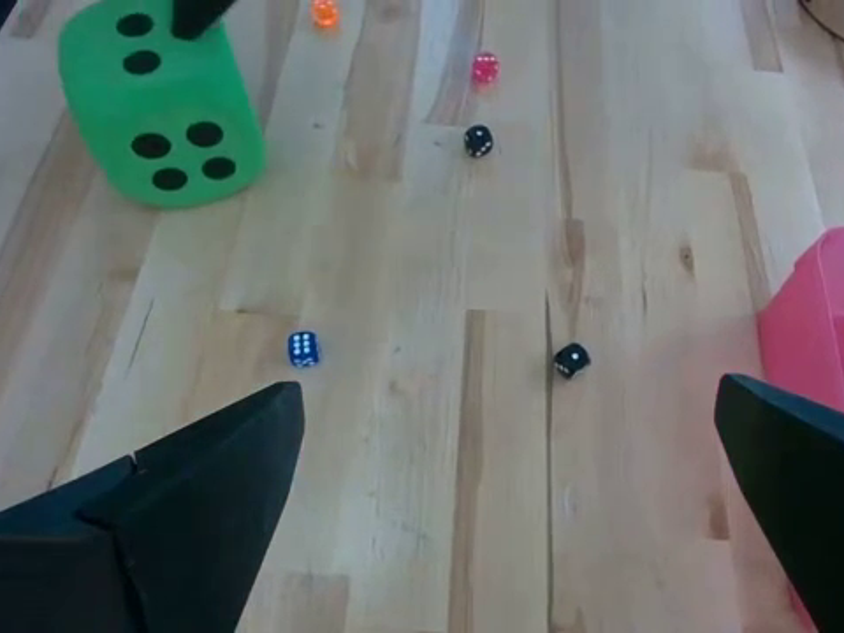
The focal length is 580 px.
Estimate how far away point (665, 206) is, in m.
0.352
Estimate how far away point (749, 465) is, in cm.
9.7
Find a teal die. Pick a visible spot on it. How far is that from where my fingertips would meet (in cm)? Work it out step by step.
Where the fingertips would meet: at (525, 411), depth ~ 10.9 cm
Teal die: at (159, 102), depth ~ 26.4 cm
Forward = object depth - fingertip depth = 26.4 - 10.9 = 15.5 cm
Right of the fingertips ~ -15.4 cm
Down from the fingertips ~ -11.6 cm
Total distance = sqrt(forward**2 + right**2 + down**2) = sqrt(15.5**2 + (-15.4)**2 + (-11.6)**2) = 24.7 cm
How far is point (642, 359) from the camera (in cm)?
30.7
